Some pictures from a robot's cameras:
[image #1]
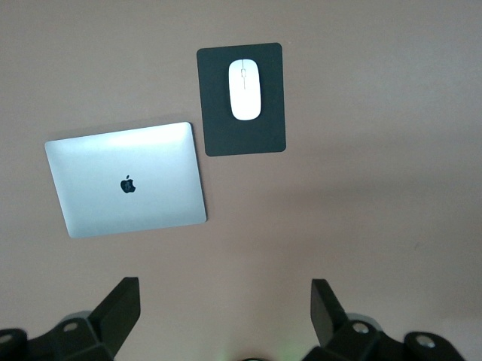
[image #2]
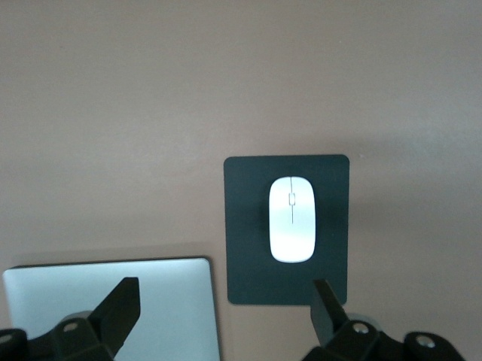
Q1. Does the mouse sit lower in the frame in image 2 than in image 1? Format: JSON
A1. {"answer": "yes"}

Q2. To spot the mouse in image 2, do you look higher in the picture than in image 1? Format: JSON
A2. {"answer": "no"}

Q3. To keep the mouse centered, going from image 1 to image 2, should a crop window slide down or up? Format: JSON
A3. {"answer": "down"}

